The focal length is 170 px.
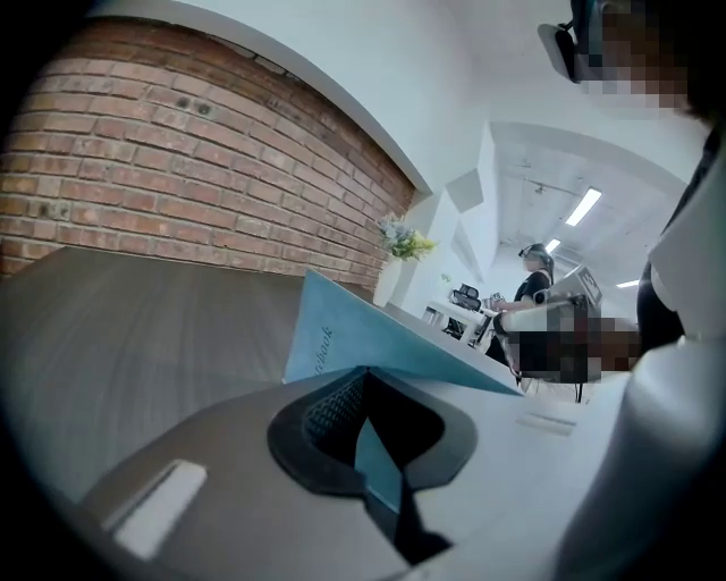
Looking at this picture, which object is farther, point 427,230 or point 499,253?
point 499,253

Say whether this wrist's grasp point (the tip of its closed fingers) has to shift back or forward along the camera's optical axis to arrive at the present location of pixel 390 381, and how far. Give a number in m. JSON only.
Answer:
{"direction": "back", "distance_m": 0.021}

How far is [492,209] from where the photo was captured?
90.37 inches

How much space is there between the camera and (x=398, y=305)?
1004mm

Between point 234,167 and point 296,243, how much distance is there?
332 millimetres

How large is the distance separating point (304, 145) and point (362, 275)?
2.174 ft

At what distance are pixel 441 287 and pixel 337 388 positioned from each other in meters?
1.99

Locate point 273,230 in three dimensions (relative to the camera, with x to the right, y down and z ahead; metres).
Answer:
(-0.319, -0.197, 0.532)

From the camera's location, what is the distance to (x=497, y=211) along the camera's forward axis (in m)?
2.69

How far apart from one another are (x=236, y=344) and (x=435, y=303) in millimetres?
1484

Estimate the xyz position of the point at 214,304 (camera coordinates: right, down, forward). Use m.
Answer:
(-0.299, 0.033, 0.272)

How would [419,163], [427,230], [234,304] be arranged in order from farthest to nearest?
[427,230], [419,163], [234,304]

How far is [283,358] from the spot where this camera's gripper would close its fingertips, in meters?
0.19

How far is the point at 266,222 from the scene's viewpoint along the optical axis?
19.78 inches

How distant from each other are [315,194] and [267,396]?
0.68 m

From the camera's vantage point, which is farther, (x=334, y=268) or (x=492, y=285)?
(x=492, y=285)

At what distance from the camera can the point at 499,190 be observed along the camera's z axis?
2.41m

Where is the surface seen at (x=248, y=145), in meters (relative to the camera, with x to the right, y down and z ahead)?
(-0.351, -0.426, 0.361)

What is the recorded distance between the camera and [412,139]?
2.021 feet

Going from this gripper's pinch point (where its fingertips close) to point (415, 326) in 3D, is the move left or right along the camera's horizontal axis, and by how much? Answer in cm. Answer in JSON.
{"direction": "right", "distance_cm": 17.2}

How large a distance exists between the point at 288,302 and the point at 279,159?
46.4 cm

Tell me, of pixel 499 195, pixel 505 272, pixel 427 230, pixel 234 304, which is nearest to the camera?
pixel 234 304

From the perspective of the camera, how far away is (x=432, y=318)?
64.90 inches

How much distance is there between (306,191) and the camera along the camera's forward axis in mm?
556

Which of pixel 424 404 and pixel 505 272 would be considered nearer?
pixel 424 404

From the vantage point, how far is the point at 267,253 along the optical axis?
0.54 meters

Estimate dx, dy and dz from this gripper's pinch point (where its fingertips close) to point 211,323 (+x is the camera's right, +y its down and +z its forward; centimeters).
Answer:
(-26.4, 0.6, 11.2)
